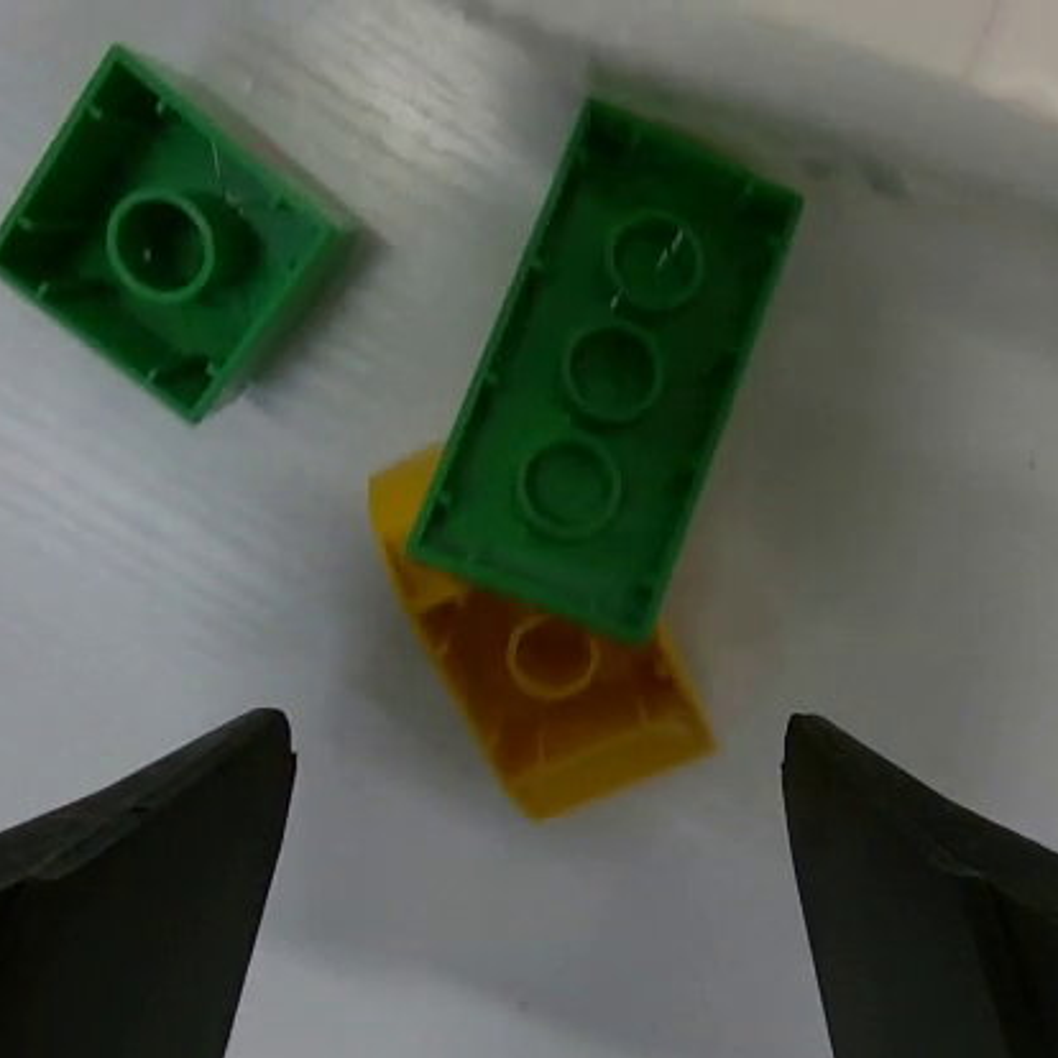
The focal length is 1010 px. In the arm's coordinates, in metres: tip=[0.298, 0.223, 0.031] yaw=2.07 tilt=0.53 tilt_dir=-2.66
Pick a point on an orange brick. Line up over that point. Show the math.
Orange brick: at (563, 693)
Where the gripper would land: (532, 734)
Offset right in the picture: about 0.005 m
Offset up in the picture: about 0.009 m
Picture right, in the arm's axes = (cos(yaw), sin(yaw)) = (cos(2.07), sin(2.07)) = (-0.479, 0.878)
Picture up, in the arm's axes = (-sin(yaw), cos(yaw)) = (-0.878, -0.479)
Move = offset right * picture right + offset up * picture up = 0.005 * (-0.479, 0.878) + 0.009 * (-0.878, -0.479) = (-0.010, 0.000) m
Goal = tip + move = (0.298, 0.223) + (-0.010, 0.000) = (0.288, 0.223) m
Distance to move = sqrt((-0.010)^2 + 0.000^2) = 0.010 m
Lined up to begin with (within 0.02 m)? 0.010 < 0.02, so yes
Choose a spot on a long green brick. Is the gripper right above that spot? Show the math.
Long green brick: at (606, 366)
Where the gripper would land: (532, 734)
Offset right in the picture: about 0.010 m
Offset up in the picture: about 0.055 m
Picture right, in the arm's axes = (cos(yaw), sin(yaw)) = (cos(2.07), sin(2.07)) = (-0.479, 0.878)
Picture up, in the arm's axes = (-sin(yaw), cos(yaw)) = (-0.878, -0.479)
Move = offset right * picture right + offset up * picture up = 0.010 * (-0.479, 0.878) + 0.055 * (-0.878, -0.479) = (-0.053, -0.018) m
Goal = tip + move = (0.298, 0.223) + (-0.053, -0.018) = (0.245, 0.205) m
Distance to move = sqrt((-0.053)^2 + (-0.018)^2) = 0.056 m
Lined up (within 0.02 m)? 0.056 >= 0.02, so no
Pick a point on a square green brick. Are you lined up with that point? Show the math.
Square green brick: at (169, 231)
Where the gripper would land: (532, 734)
Offset right in the picture: about -0.044 m
Offset up in the picture: about 0.071 m
Picture right, in the arm's axes = (cos(yaw), sin(yaw)) = (cos(2.07), sin(2.07)) = (-0.479, 0.878)
Picture up, in the arm's axes = (-sin(yaw), cos(yaw)) = (-0.878, -0.479)
Move = offset right * picture right + offset up * picture up = -0.044 * (-0.479, 0.878) + 0.071 * (-0.878, -0.479) = (-0.041, -0.073) m
Goal = tip + move = (0.298, 0.223) + (-0.041, -0.073) = (0.257, 0.150) m
Distance to move = sqrt((-0.041)^2 + (-0.073)^2) = 0.084 m
Lined up (within 0.02 m)? 0.084 >= 0.02, so no
